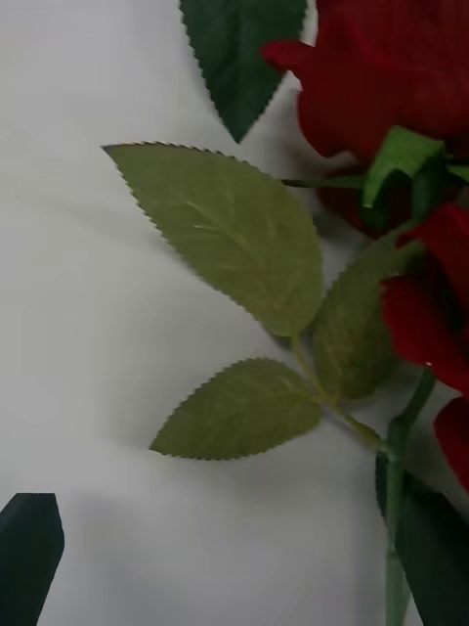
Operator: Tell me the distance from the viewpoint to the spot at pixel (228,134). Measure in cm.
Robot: 13.4 cm, roughly.
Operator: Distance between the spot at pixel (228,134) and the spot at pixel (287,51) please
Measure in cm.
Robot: About 3.7 cm.
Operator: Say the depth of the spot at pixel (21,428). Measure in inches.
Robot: I'd say 5.3 in.
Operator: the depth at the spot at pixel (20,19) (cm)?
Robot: Somewhere near 13.4 cm.
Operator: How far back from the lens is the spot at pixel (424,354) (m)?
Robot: It's 0.074 m away.
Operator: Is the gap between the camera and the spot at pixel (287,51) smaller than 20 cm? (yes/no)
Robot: Yes.
